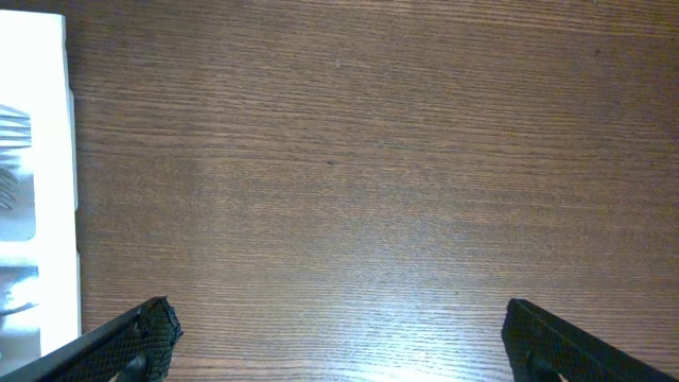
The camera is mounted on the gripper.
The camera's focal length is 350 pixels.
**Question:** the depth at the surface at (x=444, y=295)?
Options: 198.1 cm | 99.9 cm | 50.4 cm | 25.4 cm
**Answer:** 25.4 cm

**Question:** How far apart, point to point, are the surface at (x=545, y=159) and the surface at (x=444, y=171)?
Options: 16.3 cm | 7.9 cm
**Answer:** 7.9 cm

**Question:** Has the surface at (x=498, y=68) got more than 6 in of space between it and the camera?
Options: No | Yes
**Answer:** Yes

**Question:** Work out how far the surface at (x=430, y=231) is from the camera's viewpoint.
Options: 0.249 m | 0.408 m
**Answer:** 0.249 m

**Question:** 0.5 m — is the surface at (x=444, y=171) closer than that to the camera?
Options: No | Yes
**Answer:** Yes

